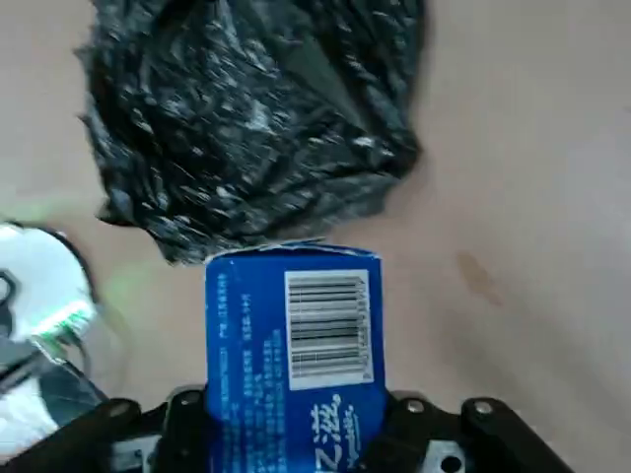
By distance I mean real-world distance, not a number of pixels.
Input: Any idea how far the spot at x=394, y=15 is from the spot at x=243, y=316?
Output: 291 mm.
Input: how far away is the spot at x=348, y=179 from the camera in this shot
Output: 379 mm.
Input: Camera distance of the spot at x=260, y=144?
Output: 406 mm.
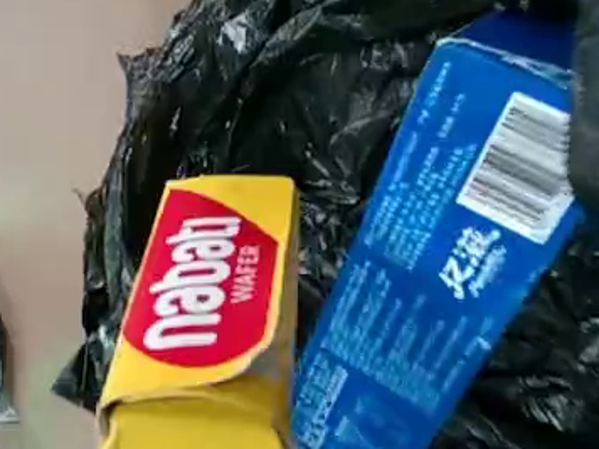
Input: Any idea how far the spot at x=529, y=73 is from the spot at x=532, y=406?
Output: 145 mm.
Input: how far away is the spot at x=377, y=126 from the camera in this shot
Output: 258 mm.
Input: Camera distance of the spot at x=529, y=73?
Output: 166 mm.
